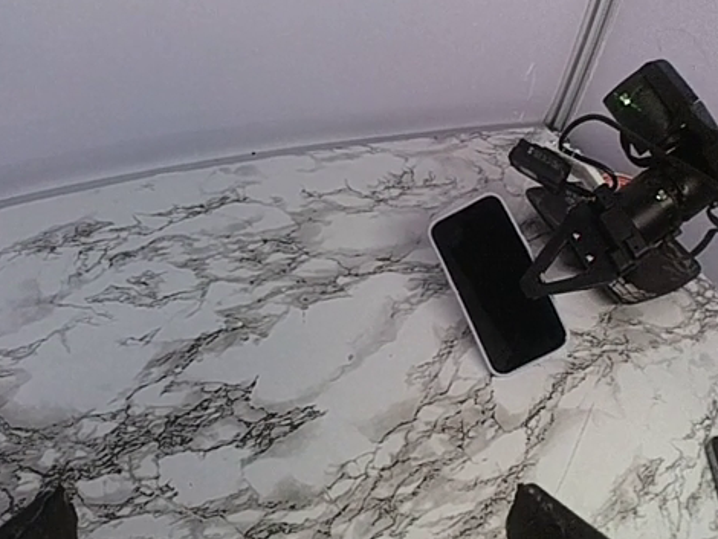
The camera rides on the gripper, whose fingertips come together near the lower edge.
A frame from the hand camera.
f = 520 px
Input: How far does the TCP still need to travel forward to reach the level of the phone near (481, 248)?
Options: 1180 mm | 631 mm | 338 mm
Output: 338 mm
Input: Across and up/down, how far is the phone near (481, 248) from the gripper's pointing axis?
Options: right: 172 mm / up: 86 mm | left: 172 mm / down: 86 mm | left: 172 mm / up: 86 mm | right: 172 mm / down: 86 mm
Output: right: 172 mm / down: 86 mm
